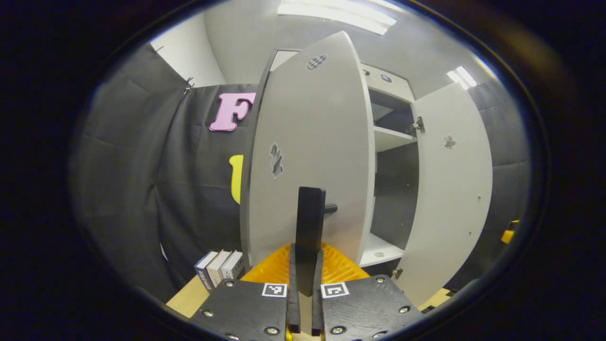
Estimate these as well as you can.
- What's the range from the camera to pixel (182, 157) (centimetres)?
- 44.9 centimetres
